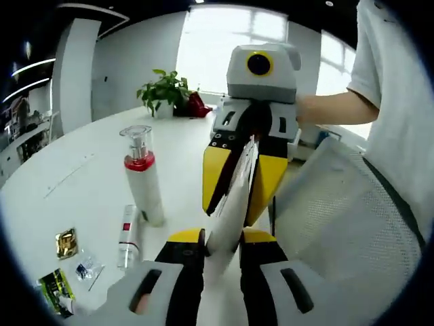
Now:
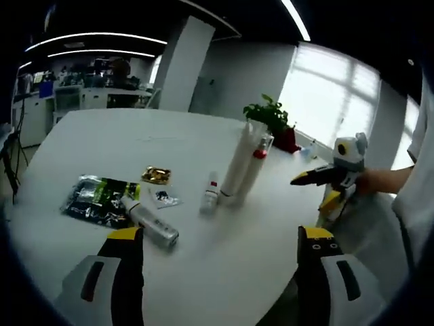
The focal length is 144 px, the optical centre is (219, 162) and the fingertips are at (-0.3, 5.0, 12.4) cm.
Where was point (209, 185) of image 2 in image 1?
[122, 231]
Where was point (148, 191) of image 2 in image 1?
[71, 270]
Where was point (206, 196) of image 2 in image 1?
[121, 251]
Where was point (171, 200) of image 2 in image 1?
[92, 273]
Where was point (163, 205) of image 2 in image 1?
[90, 283]
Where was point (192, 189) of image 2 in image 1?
[107, 241]
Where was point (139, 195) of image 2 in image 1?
[68, 284]
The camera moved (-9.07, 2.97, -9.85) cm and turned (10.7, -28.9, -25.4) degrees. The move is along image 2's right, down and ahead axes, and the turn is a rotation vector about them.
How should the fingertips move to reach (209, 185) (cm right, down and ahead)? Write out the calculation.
Same point in image 1: (122, 231)
Lens distortion: too large to triangulate
Depth by eye ≈ 31.0 cm
Right of the camera ≈ -2.3 cm
Down from the camera ≈ 5.0 cm
From the fingertips = (right, down, depth) - fingertips = (-2.3, 5.0, 31.0) - (-0.3, 5.0, 12.4) = (-2.0, 0.0, 18.6) cm
Between the fingers? no
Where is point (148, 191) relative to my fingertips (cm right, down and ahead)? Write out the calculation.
Same point in image 1: (71, 270)
Lens distortion: too large to triangulate
Depth by eye ≈ 26.9 cm
Right of the camera ≈ -14.9 cm
Down from the camera ≈ 5.9 cm
From the fingertips = (right, down, depth) - fingertips = (-14.9, 5.9, 26.9) - (-0.3, 5.0, 12.4) = (-14.6, 0.9, 14.5) cm
Between the fingers? no
